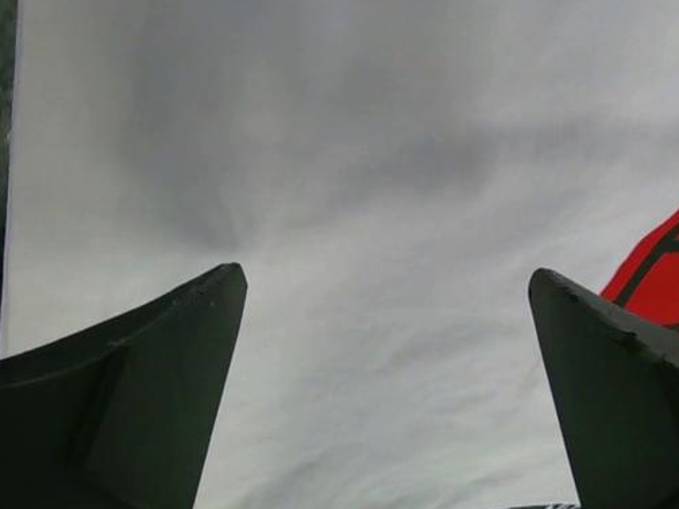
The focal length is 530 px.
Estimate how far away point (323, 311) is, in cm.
19.0
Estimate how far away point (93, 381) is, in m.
0.076
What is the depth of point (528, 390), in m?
0.256
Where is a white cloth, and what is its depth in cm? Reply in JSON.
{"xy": [401, 96], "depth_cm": 15.3}
